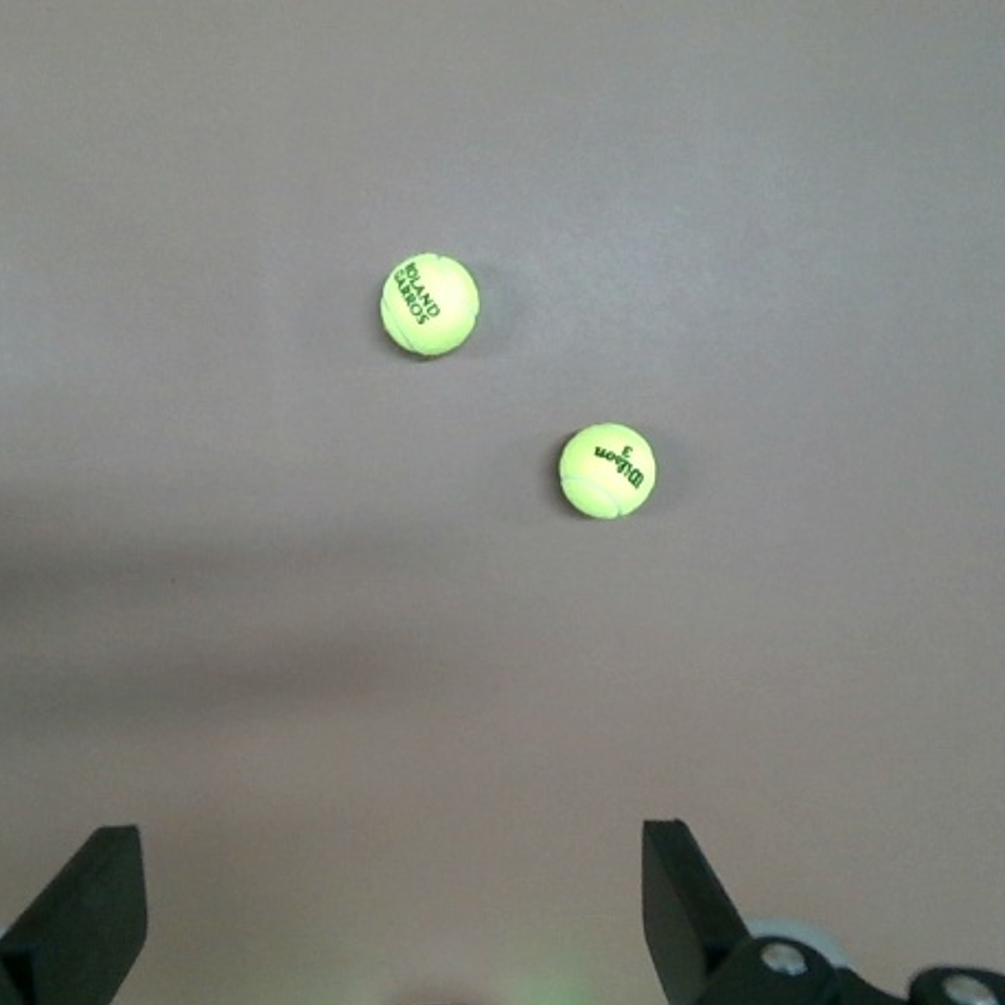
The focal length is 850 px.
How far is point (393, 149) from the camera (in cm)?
60.5
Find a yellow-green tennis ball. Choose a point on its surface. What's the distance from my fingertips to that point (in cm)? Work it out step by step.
Where the fingertips would meet: pixel (393, 837), depth ≈ 16.4 cm
Yellow-green tennis ball: pixel (432, 294), depth ≈ 56.6 cm
Ahead = object depth - fingertip depth = 56.6 - 16.4 = 40.2 cm
Right of the fingertips ≈ -0.1 cm
Down from the fingertips ≈ -21.6 cm
Distance = √(ahead² + right² + down²) = √(40.2² + (-0.1)² + (-21.6)²) = 45.6 cm
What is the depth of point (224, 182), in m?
0.608
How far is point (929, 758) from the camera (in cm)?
67.9
